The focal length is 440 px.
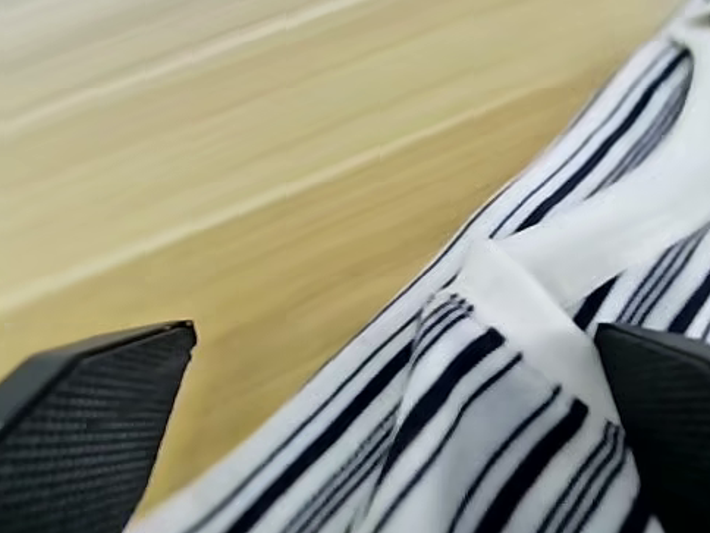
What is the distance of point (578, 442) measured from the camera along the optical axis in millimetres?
74

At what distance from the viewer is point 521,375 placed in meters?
0.08

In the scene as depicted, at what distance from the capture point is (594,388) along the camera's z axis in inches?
3.10

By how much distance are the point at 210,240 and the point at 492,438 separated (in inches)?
4.08

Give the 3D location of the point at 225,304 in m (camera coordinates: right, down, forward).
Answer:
(-0.037, 0.011, 0.128)

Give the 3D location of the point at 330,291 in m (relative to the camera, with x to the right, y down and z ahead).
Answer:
(-0.007, 0.007, 0.124)

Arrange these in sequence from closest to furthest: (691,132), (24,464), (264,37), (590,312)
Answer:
(24,464), (590,312), (691,132), (264,37)

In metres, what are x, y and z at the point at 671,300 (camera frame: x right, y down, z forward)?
(0.067, 0.007, 0.090)

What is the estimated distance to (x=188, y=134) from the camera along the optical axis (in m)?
0.18

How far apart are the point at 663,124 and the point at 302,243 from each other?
0.389 ft

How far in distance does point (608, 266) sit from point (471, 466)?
2.14 inches

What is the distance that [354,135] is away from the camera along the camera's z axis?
0.16 metres

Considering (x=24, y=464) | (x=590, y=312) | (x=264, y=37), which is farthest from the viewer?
(x=264, y=37)

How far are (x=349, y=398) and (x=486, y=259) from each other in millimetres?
48

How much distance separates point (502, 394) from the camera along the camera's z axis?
0.264ft

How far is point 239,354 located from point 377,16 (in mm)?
165

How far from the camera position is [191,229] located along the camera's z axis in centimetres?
14.7

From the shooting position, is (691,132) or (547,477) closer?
(547,477)

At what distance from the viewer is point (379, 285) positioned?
0.402 feet

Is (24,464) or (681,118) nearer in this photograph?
(24,464)

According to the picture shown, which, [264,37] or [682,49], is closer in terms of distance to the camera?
[682,49]

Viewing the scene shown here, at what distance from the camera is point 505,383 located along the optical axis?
0.08m
